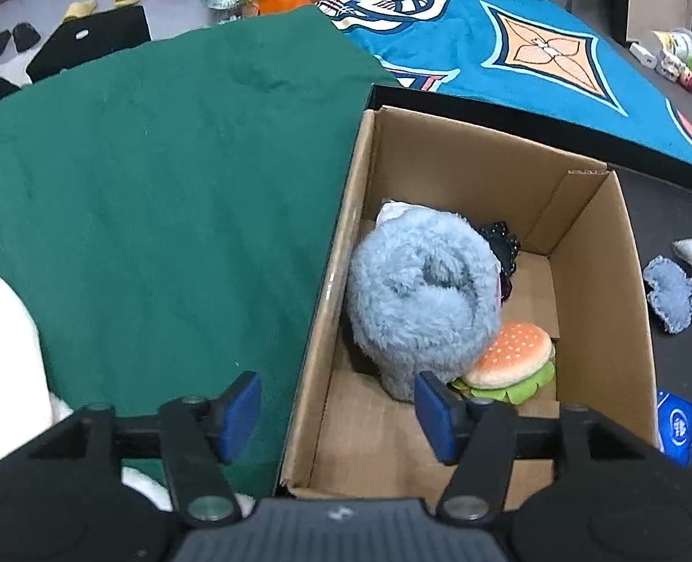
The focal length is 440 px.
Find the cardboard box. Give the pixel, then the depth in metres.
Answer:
(599, 290), 0.218 metres

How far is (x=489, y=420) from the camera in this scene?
89 millimetres

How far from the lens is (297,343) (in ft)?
0.870

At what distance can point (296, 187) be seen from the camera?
0.328 m

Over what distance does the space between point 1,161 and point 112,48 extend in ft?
2.206

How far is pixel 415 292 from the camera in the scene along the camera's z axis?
198 millimetres

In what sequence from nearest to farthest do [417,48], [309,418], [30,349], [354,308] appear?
[309,418] < [354,308] < [30,349] < [417,48]

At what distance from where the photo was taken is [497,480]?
66mm

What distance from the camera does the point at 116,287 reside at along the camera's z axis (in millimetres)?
280

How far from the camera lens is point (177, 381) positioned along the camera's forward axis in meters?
0.249

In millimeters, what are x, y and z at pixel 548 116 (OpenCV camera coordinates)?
(180, -145, 338)

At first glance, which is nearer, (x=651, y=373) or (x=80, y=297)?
(x=651, y=373)

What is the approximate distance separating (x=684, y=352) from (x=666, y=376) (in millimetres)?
34

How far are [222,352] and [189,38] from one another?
1.272 feet

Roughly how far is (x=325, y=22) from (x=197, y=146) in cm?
24.8

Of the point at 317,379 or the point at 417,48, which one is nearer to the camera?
the point at 317,379

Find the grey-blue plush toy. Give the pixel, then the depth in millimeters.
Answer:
(424, 302), 195 millimeters

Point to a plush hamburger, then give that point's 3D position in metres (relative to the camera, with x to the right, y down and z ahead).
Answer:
(511, 363), at (0.087, 0.043, 0.214)

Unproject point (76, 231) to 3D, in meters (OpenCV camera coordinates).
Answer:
(-0.216, -0.039, 0.301)

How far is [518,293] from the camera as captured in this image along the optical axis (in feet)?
0.905
